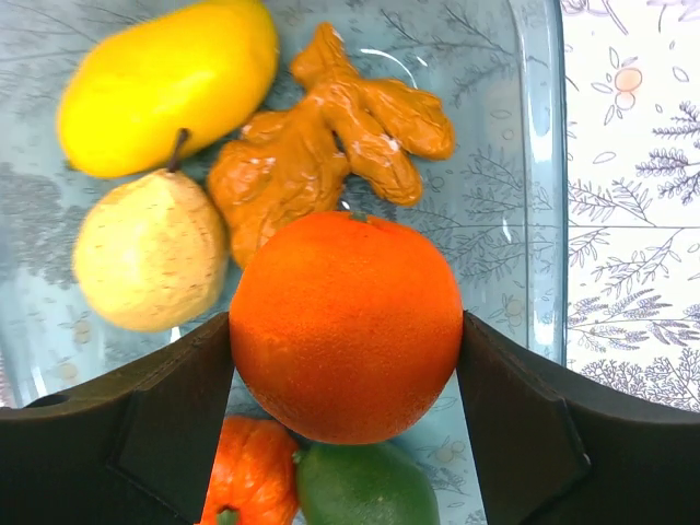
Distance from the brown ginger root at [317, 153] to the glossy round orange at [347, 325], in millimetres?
120mm
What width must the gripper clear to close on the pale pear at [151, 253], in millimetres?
71mm
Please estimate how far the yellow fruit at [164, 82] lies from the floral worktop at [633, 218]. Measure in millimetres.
244mm
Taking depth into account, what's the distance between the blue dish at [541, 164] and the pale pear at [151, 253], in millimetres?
201mm
